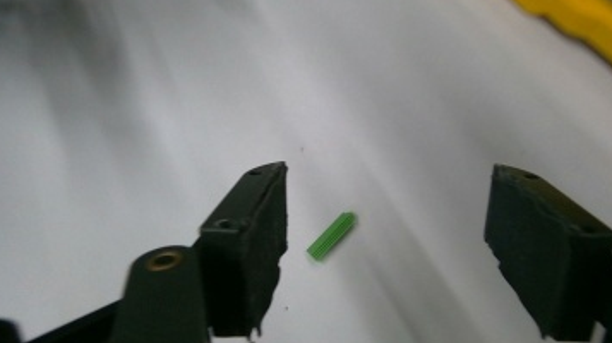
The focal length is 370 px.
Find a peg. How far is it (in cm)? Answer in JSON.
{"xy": [331, 235], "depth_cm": 16.3}
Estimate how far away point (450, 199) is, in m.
0.167
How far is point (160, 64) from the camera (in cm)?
21.8
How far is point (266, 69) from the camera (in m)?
0.208
